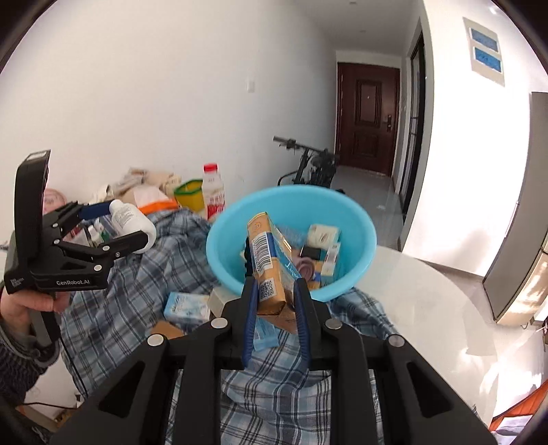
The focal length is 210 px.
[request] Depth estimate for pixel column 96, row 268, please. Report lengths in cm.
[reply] 11.9
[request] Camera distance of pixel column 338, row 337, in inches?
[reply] 2.7
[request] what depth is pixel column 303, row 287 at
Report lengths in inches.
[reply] 4.1
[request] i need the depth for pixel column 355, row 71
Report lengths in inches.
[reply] 114.3
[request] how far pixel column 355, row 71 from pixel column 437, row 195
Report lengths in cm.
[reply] 323.2
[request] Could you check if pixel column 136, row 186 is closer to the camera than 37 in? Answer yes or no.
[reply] yes
